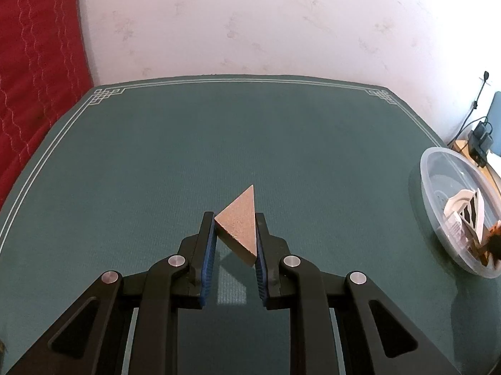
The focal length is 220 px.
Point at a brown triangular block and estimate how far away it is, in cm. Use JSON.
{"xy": [240, 223], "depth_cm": 10.3}
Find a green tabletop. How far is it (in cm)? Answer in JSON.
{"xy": [160, 148], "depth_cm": 27.4}
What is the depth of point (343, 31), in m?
0.404
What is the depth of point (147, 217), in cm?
19.7
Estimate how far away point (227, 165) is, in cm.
25.2
